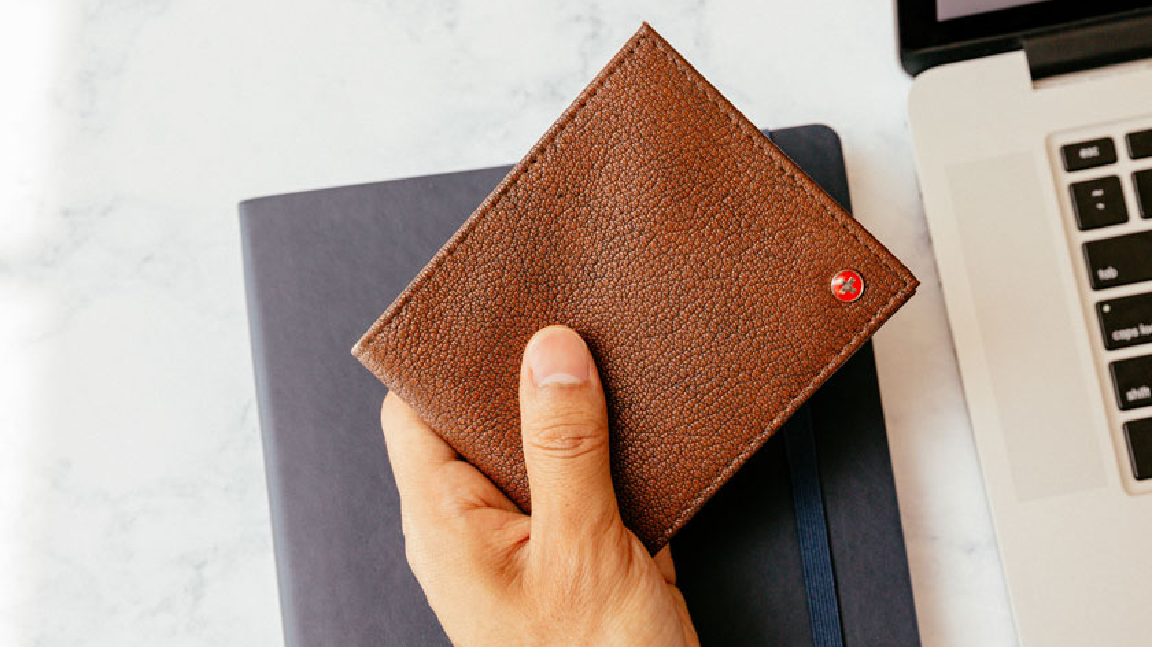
**For the brown leather wallet near 641,291, is its width over 200 millimetres? Answer yes or no.**
No

**What's the distance to the brown leather wallet near 641,291 from the camera position? Report lengths in millimetres. Tell me briefly.**
The depth is 330 millimetres.

